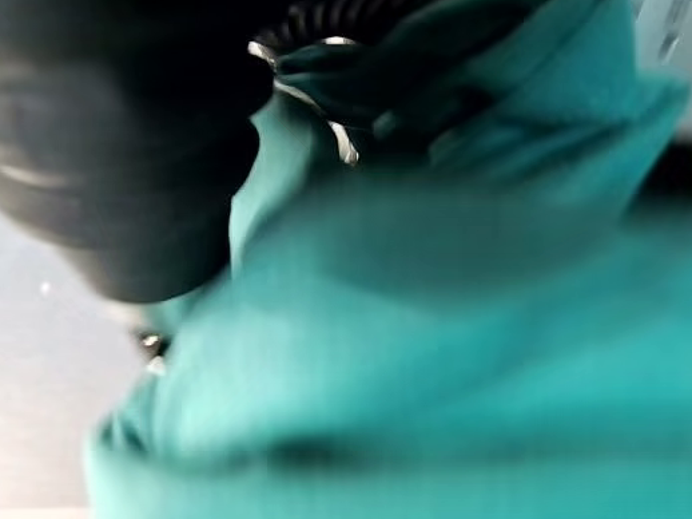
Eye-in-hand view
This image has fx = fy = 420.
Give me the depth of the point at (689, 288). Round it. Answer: Roughly 0.07 metres.
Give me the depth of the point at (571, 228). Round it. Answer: Roughly 0.08 metres.
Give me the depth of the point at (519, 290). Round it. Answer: Roughly 0.07 metres.
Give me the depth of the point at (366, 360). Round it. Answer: Roughly 0.07 metres.
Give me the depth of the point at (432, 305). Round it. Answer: Roughly 0.07 metres.
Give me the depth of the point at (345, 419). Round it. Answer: Roughly 0.06 metres.
